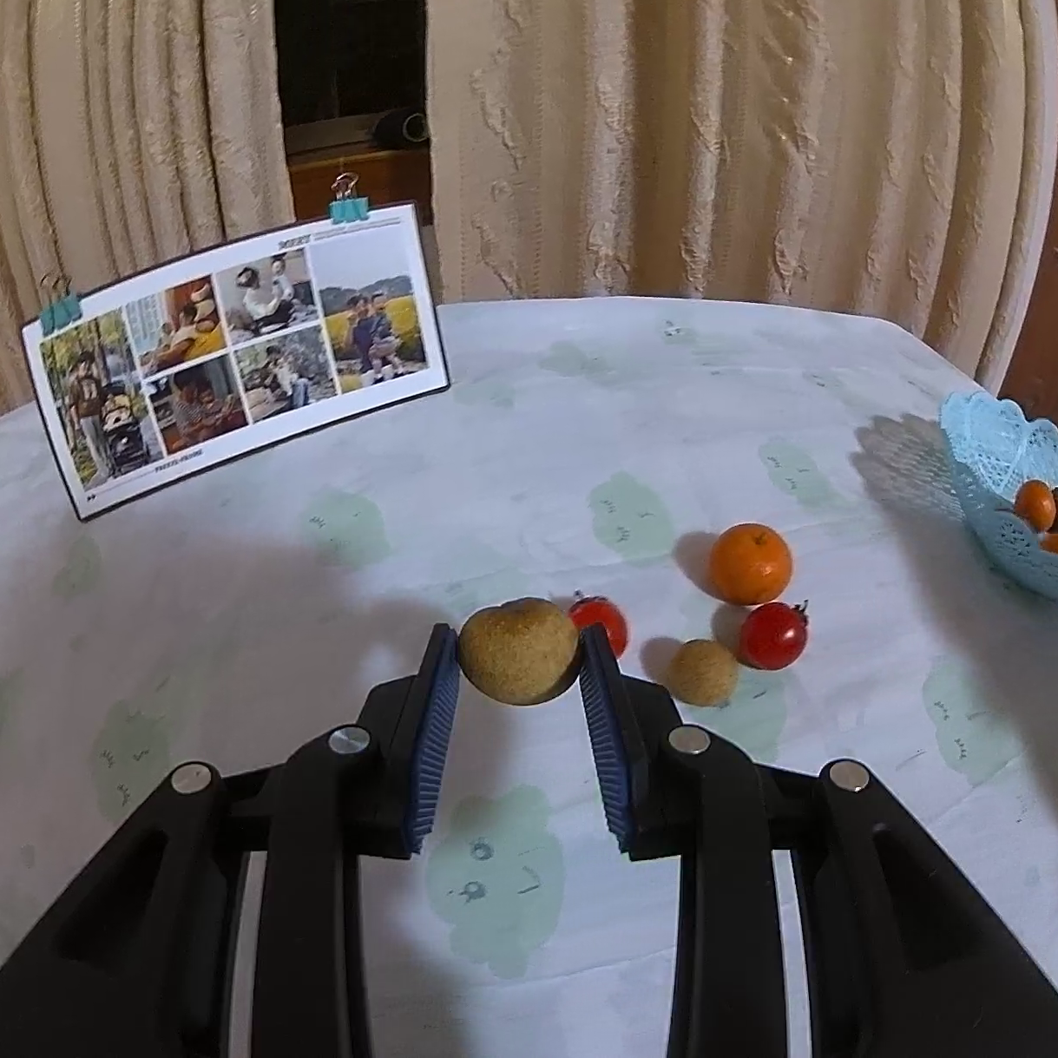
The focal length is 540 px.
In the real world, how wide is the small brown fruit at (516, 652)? 26 mm, roughly.
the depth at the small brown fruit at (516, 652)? It's 110 mm away.
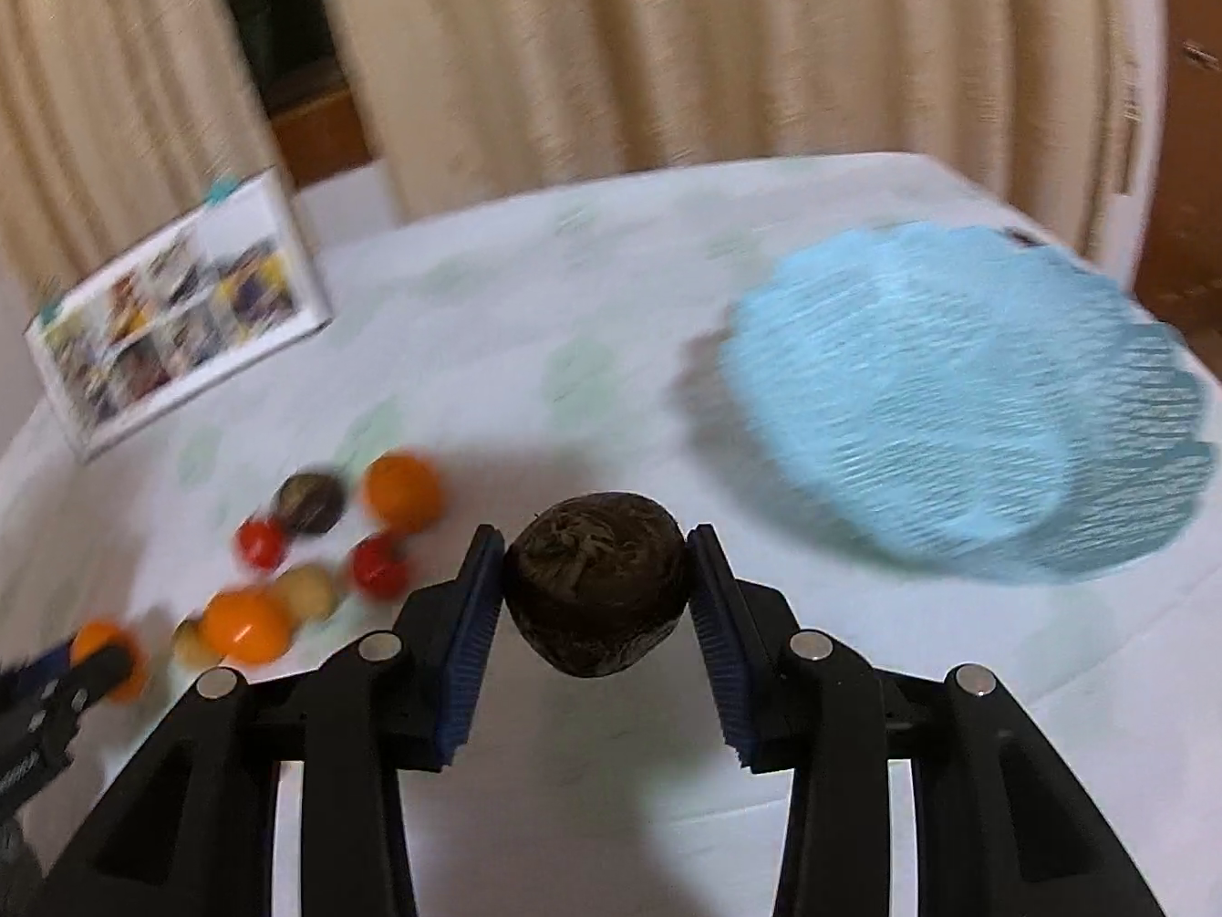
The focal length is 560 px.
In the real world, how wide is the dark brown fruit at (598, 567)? 40 mm, roughly.
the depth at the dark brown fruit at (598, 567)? It's 105 mm away.
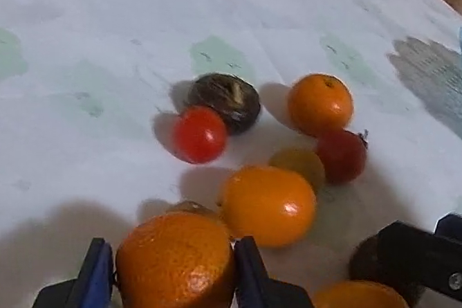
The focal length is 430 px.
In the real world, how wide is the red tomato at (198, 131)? 26 mm, roughly.
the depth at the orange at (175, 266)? It's 105 mm away.
